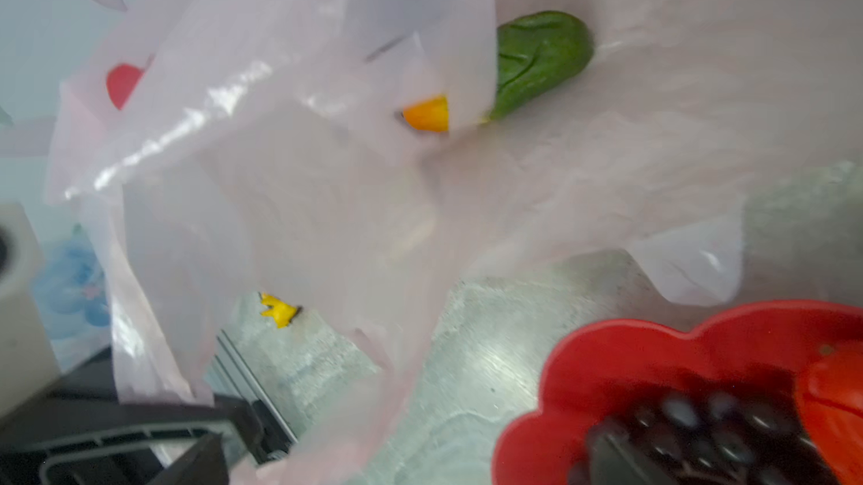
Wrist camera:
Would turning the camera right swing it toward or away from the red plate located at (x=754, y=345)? toward
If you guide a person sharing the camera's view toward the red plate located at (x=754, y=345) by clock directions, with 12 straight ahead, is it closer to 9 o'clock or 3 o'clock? 3 o'clock
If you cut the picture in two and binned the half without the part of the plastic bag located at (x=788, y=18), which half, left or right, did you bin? left
